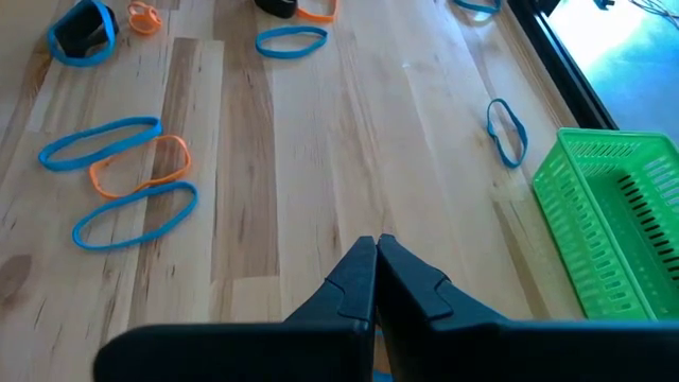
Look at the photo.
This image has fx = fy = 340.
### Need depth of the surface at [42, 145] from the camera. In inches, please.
9.4 inches

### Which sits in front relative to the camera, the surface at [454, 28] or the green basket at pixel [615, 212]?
the green basket at pixel [615, 212]

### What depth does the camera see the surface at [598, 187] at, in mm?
317 millimeters

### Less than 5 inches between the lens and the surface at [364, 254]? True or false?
true

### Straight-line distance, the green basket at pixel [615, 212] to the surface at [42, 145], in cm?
46.3 centimeters

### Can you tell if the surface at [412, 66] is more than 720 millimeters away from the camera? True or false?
false

